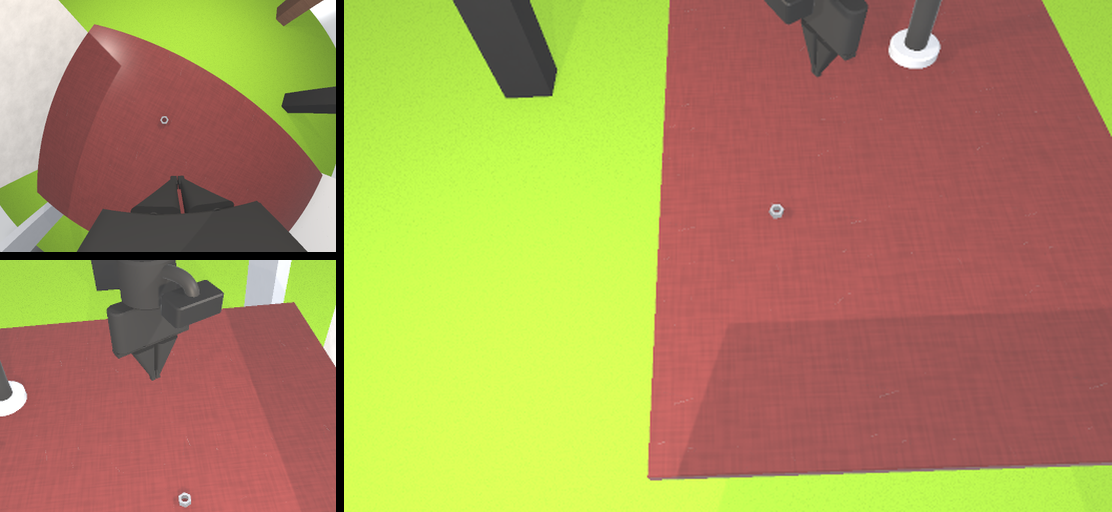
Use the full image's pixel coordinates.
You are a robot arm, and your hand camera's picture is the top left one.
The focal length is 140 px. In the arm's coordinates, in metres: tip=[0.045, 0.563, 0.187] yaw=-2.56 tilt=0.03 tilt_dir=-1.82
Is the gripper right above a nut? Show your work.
Nut: pixel (162, 121)
Spot straight below the gripper: (167, 137)
Offset right in the image ≈ -0.014 m
Offset up in the image ≈ 0.046 m
Image right, in the arm's axes = (cos(yaw), sin(yaw)) = (cos(-2.56), sin(-2.56)) = (-0.836, -0.549)
Image up, in the arm's axes = (-sin(yaw), cos(yaw)) = (0.549, -0.836)
Move = offset right × image right + offset up × image up = -0.014 × (-0.836, -0.549) + 0.046 × (0.549, -0.836) = (0.037, -0.031) m
Goal = tip + move = (0.045, 0.563) + (0.037, -0.031) = (0.082, 0.532) m
Length of the move = √(0.037² + (-0.031)²) = 0.048 m
Lined up (within 0.02 m)? 0.048 ≥ 0.02, so no
